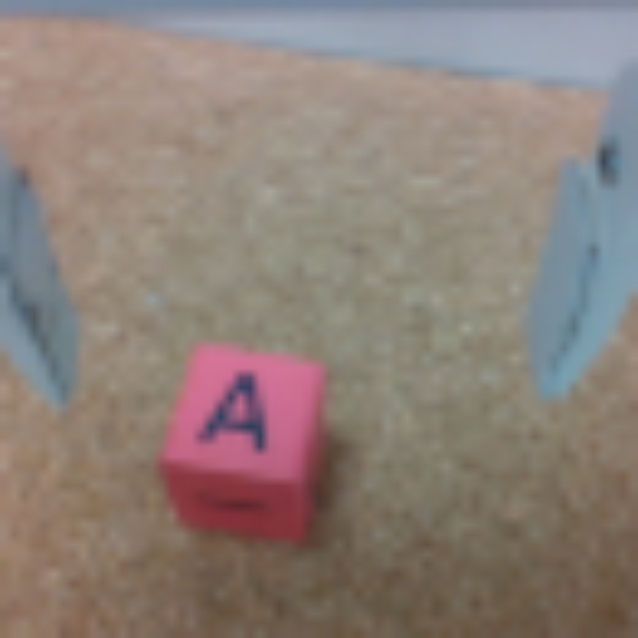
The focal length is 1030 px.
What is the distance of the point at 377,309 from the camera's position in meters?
0.316

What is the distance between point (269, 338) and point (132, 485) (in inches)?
2.40

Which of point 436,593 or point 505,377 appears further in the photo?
point 505,377

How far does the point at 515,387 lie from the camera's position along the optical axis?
0.298m

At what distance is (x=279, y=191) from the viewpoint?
347mm

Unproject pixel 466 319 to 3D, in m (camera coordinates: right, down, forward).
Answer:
(0.045, 0.000, 0.313)

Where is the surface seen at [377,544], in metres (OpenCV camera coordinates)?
(0.016, 0.060, 0.270)

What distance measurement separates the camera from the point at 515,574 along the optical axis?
26.4cm

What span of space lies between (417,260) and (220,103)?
100 mm

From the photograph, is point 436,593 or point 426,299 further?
point 426,299

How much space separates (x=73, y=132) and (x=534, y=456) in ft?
0.645

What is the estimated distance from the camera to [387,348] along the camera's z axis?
0.308 metres

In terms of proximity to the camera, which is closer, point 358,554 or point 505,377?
point 358,554

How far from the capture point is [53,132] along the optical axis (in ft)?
1.202

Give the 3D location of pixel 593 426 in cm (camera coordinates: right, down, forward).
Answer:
(7.7, 3.0, 28.8)

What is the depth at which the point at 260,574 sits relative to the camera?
26.6 cm

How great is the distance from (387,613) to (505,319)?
9.9cm

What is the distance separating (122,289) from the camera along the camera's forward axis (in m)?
0.324

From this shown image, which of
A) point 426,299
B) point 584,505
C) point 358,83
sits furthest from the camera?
point 358,83

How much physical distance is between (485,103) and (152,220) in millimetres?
126

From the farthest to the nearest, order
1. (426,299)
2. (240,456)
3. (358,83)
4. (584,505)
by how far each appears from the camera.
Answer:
1. (358,83)
2. (426,299)
3. (584,505)
4. (240,456)

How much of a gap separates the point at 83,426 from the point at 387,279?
0.102 m

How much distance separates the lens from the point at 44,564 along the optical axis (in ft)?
0.885
